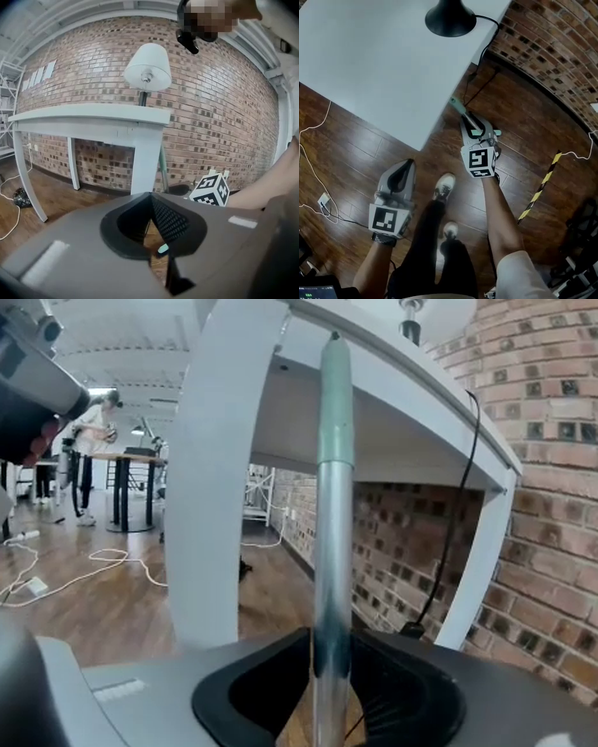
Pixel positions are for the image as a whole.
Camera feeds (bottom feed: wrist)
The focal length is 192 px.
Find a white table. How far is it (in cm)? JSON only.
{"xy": [221, 470], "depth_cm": 10.6}
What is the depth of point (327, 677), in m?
0.10
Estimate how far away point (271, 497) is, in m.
2.73
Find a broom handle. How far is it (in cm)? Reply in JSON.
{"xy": [330, 508], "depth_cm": 9.4}
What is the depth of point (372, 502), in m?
0.83
